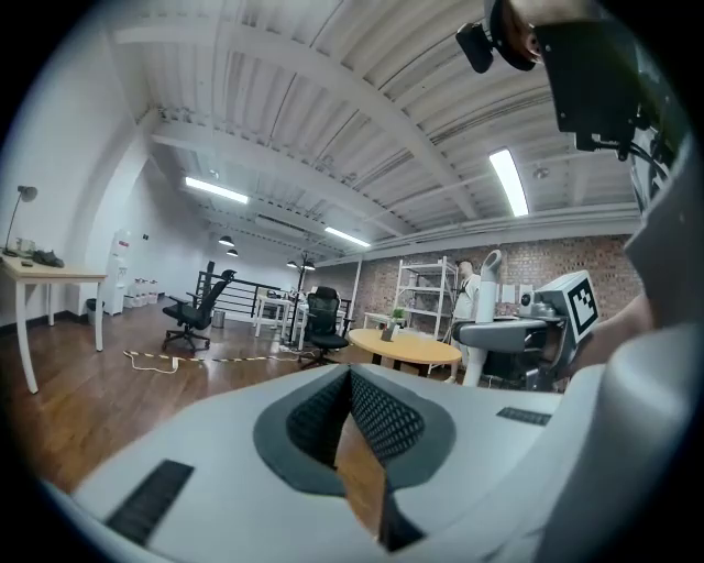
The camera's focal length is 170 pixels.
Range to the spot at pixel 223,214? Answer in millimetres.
5204mm
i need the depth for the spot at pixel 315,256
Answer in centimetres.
793.9cm
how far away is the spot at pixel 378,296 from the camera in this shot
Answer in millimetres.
5444mm
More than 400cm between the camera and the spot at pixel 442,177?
No
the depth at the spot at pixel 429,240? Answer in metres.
4.216m
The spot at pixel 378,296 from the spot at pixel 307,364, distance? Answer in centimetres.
353.9cm
